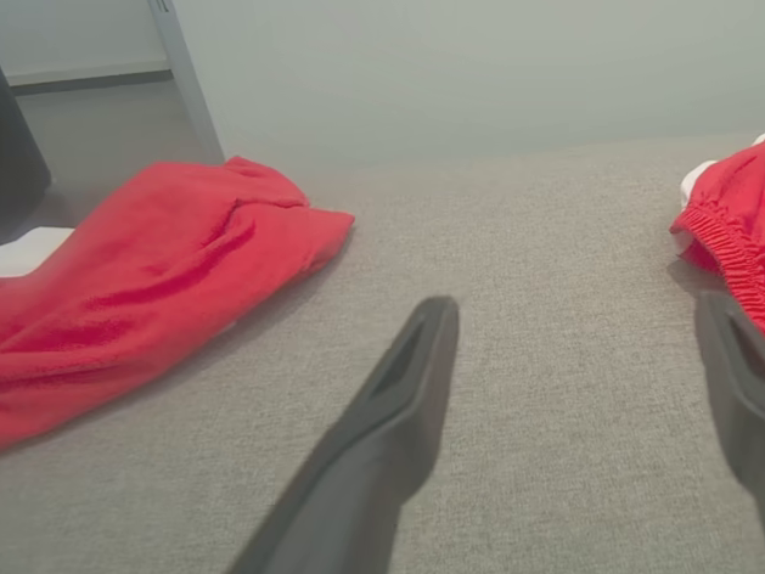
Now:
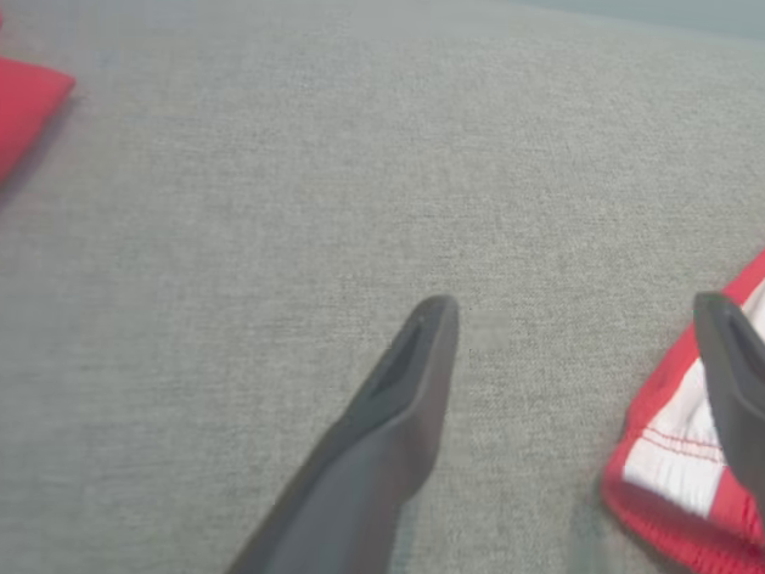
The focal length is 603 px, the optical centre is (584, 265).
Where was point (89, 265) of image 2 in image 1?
[374, 288]
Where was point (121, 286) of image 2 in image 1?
[390, 293]
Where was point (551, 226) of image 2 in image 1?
[609, 243]
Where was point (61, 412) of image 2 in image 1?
[372, 339]
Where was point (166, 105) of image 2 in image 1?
[397, 223]
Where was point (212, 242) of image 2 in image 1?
[428, 272]
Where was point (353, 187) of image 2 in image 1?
[496, 242]
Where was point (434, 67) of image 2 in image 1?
[538, 182]
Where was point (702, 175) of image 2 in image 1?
hidden
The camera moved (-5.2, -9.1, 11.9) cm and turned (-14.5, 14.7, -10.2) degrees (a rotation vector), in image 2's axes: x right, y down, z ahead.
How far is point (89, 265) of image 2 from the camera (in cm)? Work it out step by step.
In image 1: (374, 288)
Lens distortion: too large to triangulate
Estimated depth ~ 15.5 cm
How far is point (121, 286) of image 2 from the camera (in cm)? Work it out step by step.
In image 1: (390, 293)
Lens distortion: too large to triangulate
Estimated depth ~ 15.4 cm
